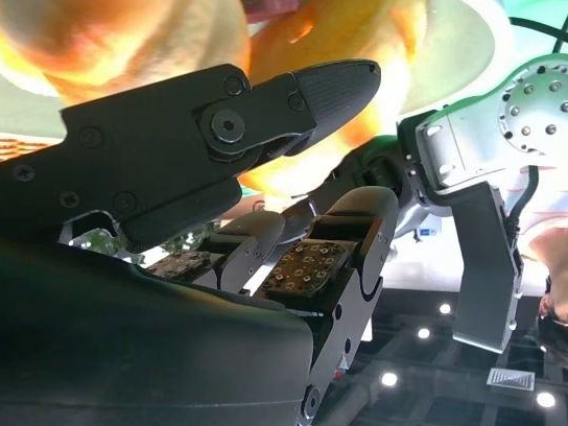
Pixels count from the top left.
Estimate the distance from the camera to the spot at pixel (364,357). It's about 3.6 m away.
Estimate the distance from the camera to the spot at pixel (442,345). It's about 3.6 m away.
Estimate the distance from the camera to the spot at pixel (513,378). It's about 2.7 m away.
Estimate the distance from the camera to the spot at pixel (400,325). It's about 4.1 m away.
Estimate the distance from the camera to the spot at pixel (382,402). It's about 3.2 m away.
